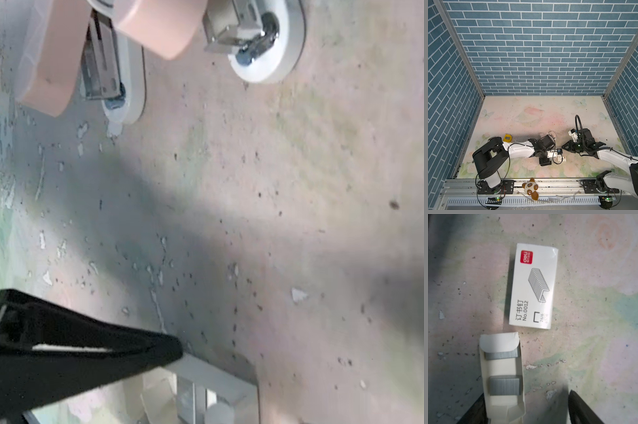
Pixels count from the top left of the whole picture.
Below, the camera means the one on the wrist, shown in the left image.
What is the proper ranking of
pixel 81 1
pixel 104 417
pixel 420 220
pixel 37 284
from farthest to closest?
pixel 37 284, pixel 104 417, pixel 81 1, pixel 420 220

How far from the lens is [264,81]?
137 mm

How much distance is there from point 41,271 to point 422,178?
0.281 m

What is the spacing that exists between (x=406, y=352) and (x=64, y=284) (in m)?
0.234

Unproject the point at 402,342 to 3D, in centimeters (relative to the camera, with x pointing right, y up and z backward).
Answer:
(5.2, -3.3, -11.6)

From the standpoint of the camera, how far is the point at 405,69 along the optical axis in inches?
4.18

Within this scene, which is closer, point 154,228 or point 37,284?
point 154,228

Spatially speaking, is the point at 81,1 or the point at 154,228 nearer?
the point at 81,1

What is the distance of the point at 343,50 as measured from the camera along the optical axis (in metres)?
0.119

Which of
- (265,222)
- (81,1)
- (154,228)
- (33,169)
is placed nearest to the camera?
(265,222)

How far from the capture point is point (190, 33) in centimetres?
10.9

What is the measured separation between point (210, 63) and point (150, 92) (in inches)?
1.66

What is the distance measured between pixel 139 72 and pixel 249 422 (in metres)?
0.140

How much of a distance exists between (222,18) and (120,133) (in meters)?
0.106

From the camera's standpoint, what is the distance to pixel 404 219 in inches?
4.39

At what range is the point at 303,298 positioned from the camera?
5.56 inches

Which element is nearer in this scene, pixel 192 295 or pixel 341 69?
pixel 341 69

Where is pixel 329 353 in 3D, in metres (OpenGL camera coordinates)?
(0.037, -0.041, -0.136)

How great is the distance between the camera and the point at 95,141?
0.791 feet

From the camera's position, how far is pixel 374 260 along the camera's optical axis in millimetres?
120

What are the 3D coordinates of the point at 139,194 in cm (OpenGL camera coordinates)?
(-3.3, 0.8, -21.2)

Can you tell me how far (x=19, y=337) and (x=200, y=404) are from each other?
71 mm

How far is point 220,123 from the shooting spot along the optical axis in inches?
6.42
